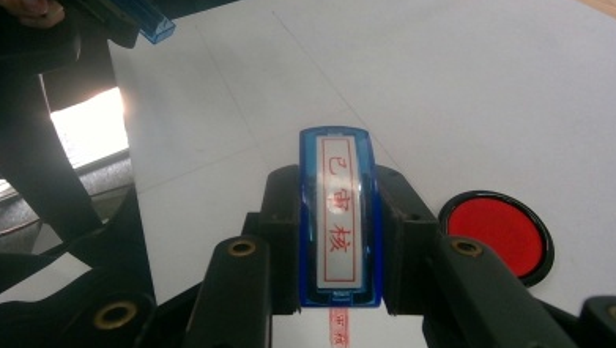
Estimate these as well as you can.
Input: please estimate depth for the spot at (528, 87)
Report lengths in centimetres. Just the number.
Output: 31.3
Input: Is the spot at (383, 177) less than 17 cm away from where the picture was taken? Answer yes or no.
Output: yes
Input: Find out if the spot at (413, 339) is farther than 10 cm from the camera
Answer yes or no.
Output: yes
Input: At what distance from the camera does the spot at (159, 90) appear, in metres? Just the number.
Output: 0.353
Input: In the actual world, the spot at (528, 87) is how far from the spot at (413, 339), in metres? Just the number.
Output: 0.250
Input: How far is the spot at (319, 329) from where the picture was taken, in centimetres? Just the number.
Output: 20.7
